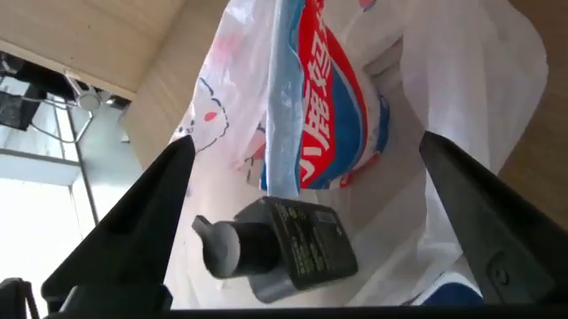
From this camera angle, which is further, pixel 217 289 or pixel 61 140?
pixel 61 140

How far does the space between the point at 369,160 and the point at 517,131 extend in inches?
3.73

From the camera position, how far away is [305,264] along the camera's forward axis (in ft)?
0.563

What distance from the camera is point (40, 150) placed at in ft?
8.198

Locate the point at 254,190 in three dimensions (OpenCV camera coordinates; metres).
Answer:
(-0.029, 0.032, 0.287)

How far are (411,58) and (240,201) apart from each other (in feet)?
0.629

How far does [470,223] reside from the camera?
83 mm

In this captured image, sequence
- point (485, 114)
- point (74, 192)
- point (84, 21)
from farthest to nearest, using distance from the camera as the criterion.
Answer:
point (74, 192) > point (84, 21) > point (485, 114)

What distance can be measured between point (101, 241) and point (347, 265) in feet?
0.567

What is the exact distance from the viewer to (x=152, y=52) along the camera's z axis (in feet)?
1.834

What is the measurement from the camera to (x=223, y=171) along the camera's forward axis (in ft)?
0.871

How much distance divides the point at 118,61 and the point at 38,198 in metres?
2.401

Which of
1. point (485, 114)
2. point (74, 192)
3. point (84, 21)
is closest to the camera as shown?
point (485, 114)

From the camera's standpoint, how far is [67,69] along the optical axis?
20.14 inches

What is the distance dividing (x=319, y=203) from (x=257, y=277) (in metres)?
0.100

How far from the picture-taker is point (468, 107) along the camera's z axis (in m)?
0.150

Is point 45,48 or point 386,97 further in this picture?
point 45,48

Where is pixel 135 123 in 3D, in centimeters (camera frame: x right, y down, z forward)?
(-28.3, -6.8, 55.3)

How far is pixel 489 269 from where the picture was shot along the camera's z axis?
76mm

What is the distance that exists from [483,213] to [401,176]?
0.449 ft

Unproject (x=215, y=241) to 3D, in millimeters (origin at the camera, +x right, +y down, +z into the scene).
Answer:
(-35, 42, 149)

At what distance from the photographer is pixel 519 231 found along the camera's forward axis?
0.067 meters

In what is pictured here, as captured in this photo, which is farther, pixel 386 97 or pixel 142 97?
pixel 142 97
